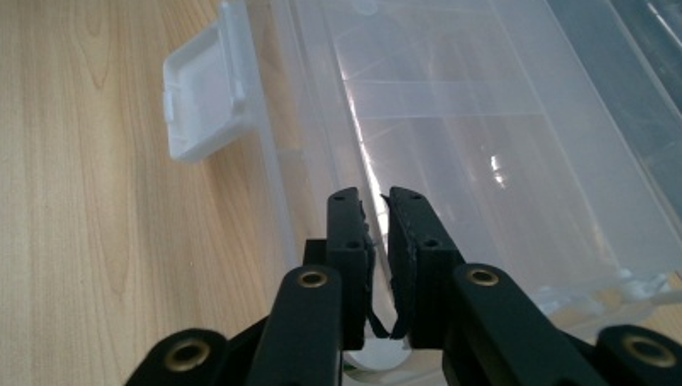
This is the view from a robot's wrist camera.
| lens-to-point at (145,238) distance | 21.6 cm |
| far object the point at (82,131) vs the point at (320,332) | The point at (82,131) |
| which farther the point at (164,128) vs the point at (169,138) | The point at (164,128) |
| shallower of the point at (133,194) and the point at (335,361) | The point at (335,361) |
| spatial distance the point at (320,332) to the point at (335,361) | 0.6 cm |
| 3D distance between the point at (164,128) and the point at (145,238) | 7.9 cm |
